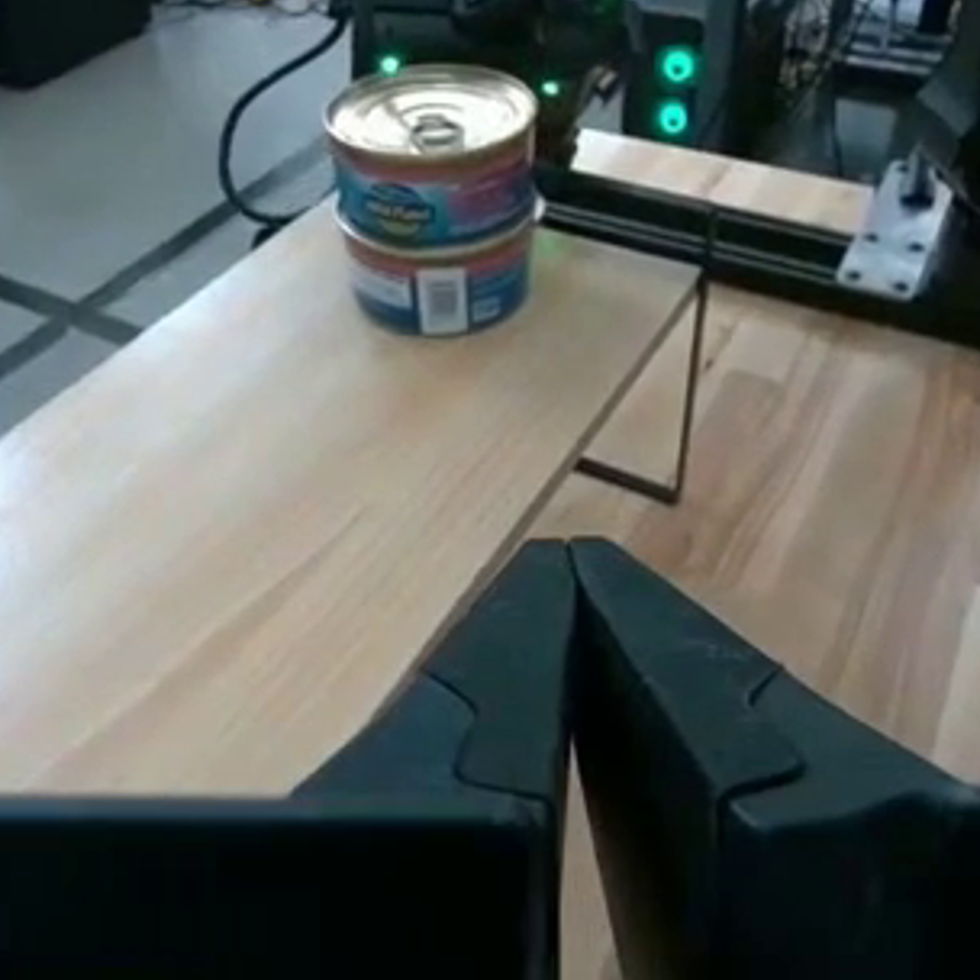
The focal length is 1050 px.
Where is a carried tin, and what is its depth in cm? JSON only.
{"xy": [427, 124], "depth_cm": 42.3}
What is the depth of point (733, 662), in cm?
7.6
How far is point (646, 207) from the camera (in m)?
0.79
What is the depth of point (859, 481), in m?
0.58
